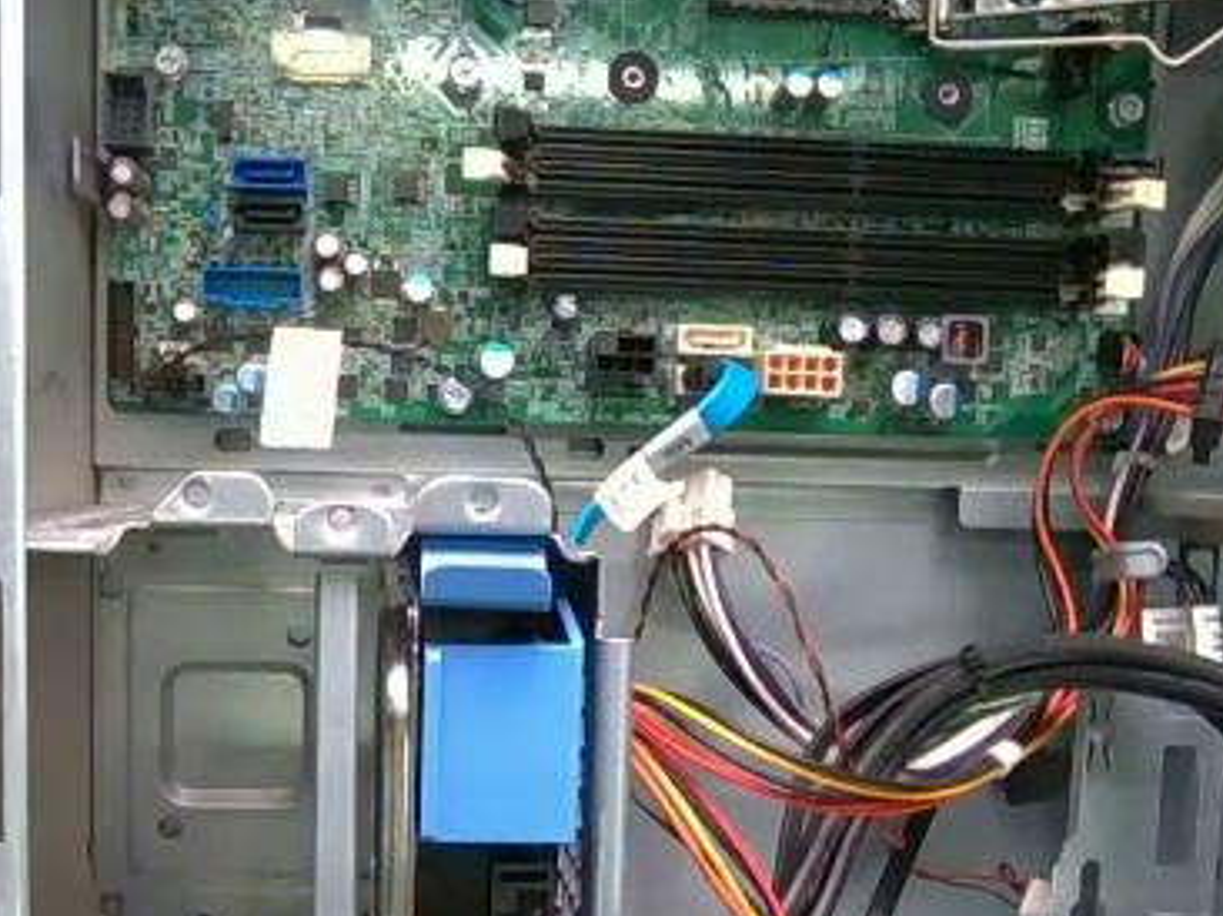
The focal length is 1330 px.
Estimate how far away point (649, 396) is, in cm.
30.8
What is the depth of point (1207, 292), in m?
0.328
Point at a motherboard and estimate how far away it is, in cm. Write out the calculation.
Location: (522, 71)
Edges: (103, 78), (1148, 100)
Apparent span = sqrt((1148 - 103)^2 + (100 - 78)^2) = 1045 px
Real span ≈ 24.2 cm
Depth = focal length * real span / apparent span = 1330 * 24.2 / 1045 = 30.8 cm
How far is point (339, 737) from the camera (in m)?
0.174
